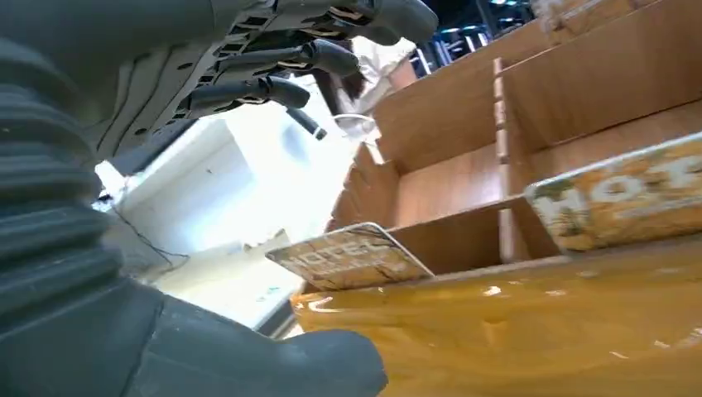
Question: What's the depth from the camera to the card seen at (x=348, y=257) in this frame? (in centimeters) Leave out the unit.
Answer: 13.2

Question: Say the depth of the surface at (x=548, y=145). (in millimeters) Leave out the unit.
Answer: 212

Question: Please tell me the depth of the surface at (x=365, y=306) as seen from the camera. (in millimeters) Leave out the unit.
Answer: 140

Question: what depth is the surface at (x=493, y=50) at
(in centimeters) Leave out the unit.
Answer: 22.1

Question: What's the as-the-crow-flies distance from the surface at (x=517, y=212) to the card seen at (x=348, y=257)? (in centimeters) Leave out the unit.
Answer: 6.6

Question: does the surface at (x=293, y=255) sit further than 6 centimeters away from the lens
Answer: yep

